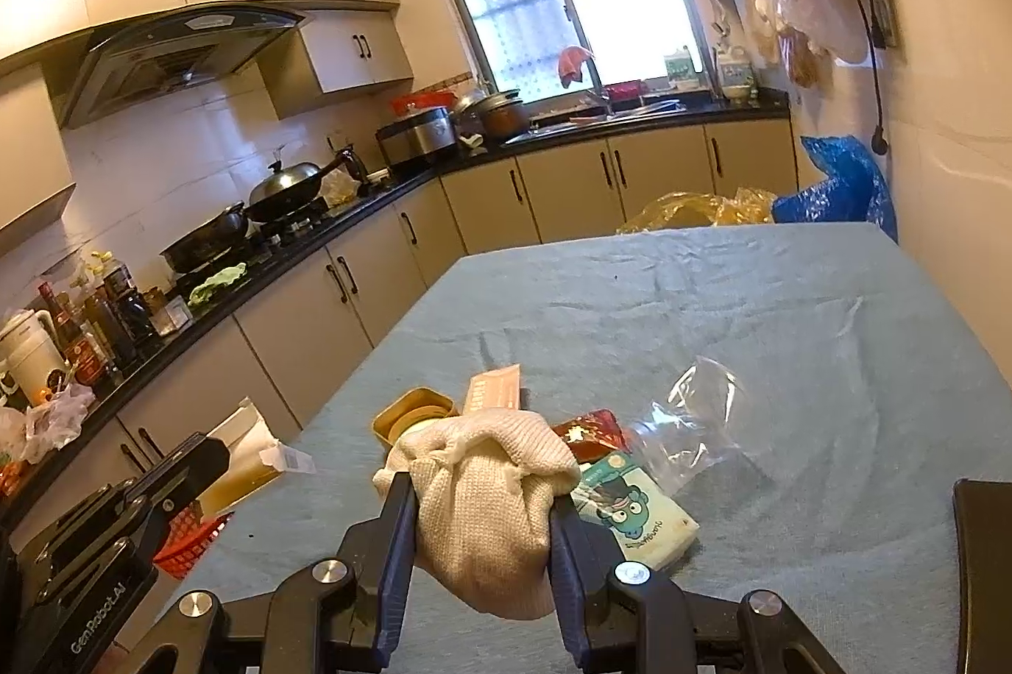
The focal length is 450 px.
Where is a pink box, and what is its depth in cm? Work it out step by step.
Pixel: (494, 387)
Opposite edges: (467, 392), (520, 387)
Apparent span = sqrt((520 - 467)^2 + (392 - 387)^2) = 53 px
Physical span: about 4.7 cm
Depth = focal length * physical span / apparent span = 450 * 4.7 / 53 = 39.9 cm
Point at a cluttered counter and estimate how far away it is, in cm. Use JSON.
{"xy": [138, 332], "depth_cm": 90.3}
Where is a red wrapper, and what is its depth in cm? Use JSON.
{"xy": [590, 438], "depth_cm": 28.6}
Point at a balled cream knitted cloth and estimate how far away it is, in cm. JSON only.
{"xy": [483, 530], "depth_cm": 10.2}
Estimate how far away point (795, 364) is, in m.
0.311
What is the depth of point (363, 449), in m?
0.403
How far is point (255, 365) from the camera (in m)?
1.059
